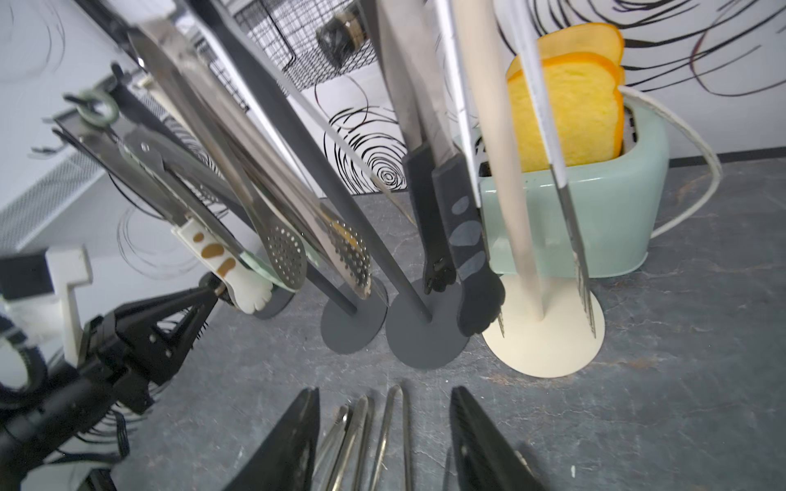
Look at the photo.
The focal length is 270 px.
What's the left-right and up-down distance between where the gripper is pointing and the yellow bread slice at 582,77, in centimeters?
About 16.6 centimeters to the right and 10.2 centimeters up.
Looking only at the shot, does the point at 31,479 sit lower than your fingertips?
Yes.
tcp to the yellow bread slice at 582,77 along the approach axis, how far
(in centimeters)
The yellow bread slice at 582,77 is 20.6 centimeters ahead.
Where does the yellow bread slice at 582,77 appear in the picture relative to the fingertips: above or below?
In the picture, the yellow bread slice at 582,77 is above the fingertips.
